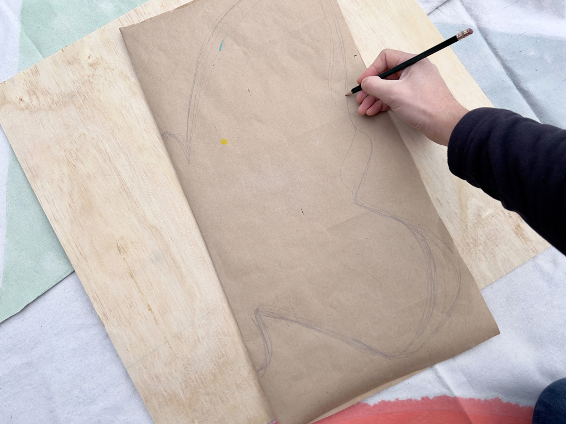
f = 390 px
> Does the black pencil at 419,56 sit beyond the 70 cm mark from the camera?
No.
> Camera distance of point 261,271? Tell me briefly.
The picture puts point 261,271 at a depth of 51.0 cm.
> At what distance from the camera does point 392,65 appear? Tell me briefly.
The picture puts point 392,65 at a depth of 53.4 cm.
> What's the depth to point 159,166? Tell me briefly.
Measured from the camera, point 159,166 is 53.3 cm away.
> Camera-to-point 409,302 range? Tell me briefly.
In camera coordinates, point 409,302 has a depth of 51.3 cm.
